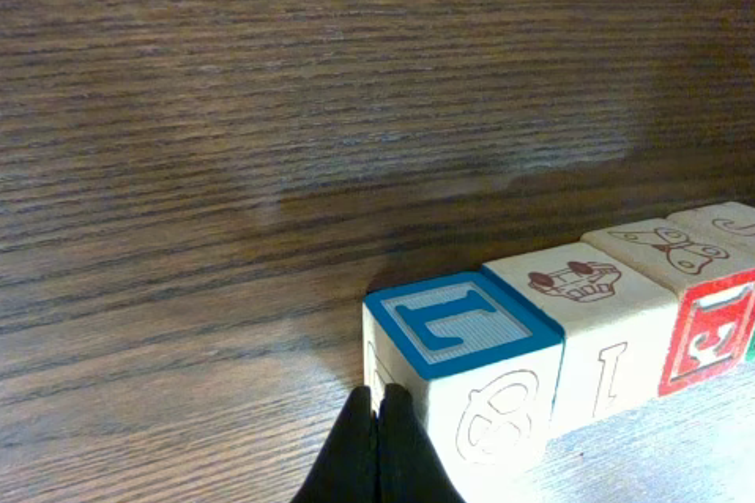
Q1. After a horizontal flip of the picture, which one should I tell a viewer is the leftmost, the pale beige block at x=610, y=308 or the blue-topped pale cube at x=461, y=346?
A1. the pale beige block

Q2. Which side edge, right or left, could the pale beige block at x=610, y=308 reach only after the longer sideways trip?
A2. left

